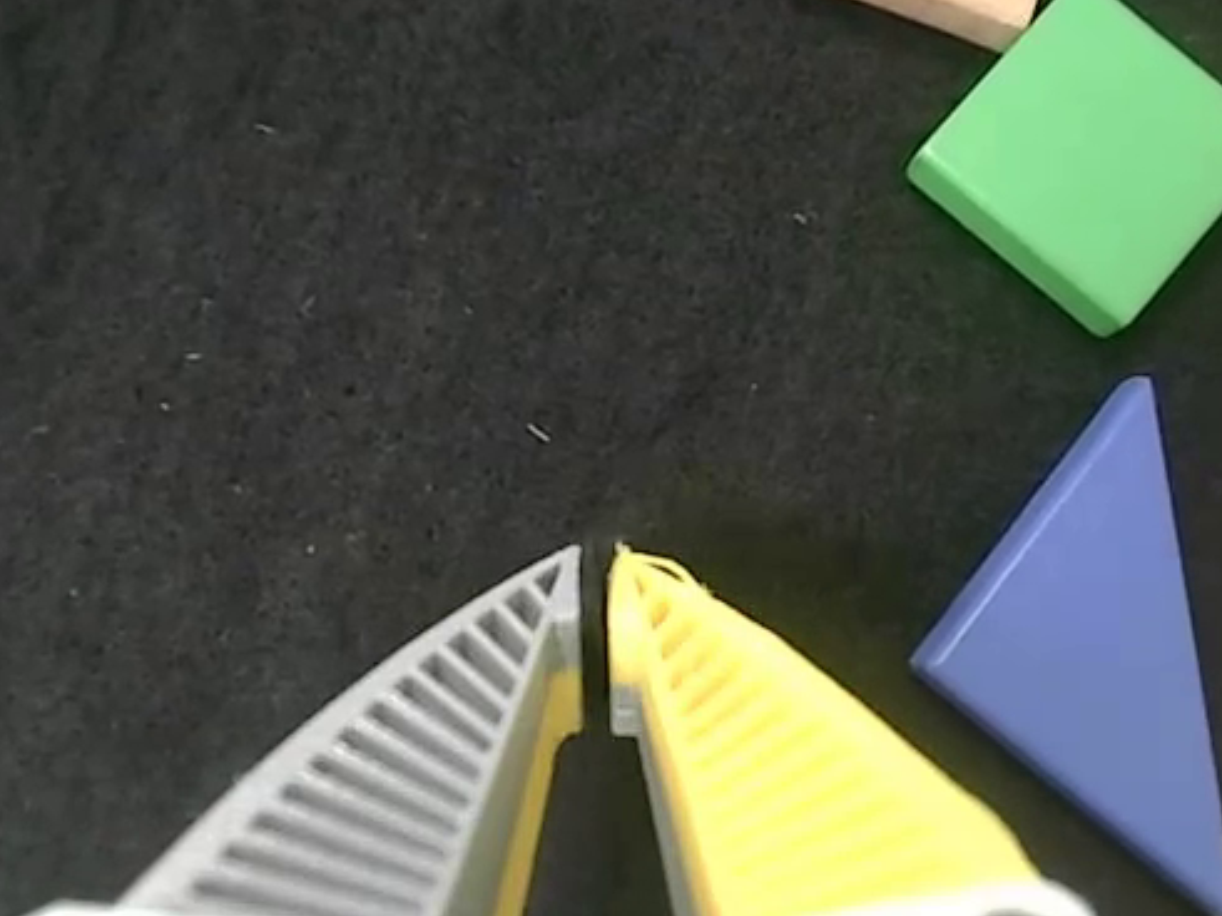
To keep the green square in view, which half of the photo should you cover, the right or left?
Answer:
Left.
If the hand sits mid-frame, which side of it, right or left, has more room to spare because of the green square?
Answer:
Left.
